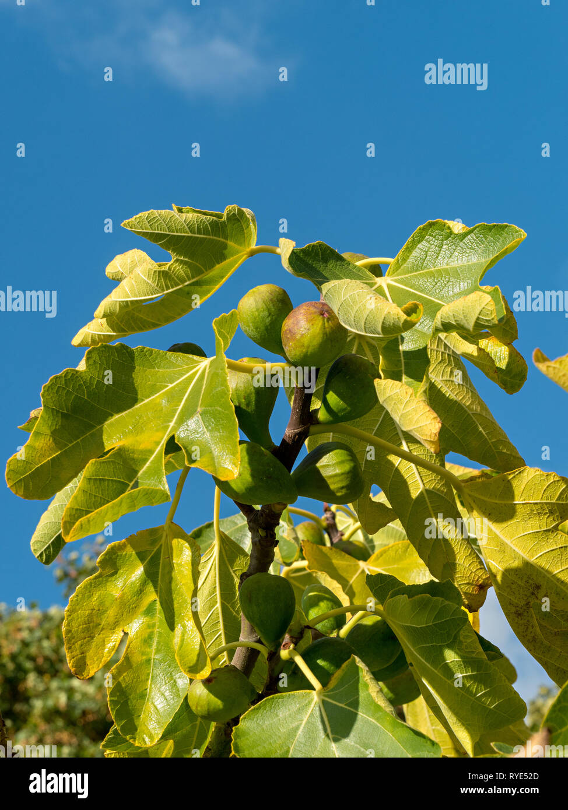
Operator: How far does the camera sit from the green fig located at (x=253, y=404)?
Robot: Approximately 72.9 centimetres.
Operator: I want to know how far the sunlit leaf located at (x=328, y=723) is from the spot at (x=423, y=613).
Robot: 9.6 centimetres or so.
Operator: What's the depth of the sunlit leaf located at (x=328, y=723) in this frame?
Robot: Close to 67.1 centimetres.
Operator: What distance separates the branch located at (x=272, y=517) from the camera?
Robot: 73.5 centimetres.
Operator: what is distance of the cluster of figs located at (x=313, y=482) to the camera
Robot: It's roughly 72.6 centimetres from the lens.
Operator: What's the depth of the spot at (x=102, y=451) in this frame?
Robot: I'd estimate 71.3 centimetres.
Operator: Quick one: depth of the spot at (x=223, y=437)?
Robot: 66.7 centimetres or so.
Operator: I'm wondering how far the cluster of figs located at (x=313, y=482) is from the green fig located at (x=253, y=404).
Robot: Approximately 6.7 centimetres.
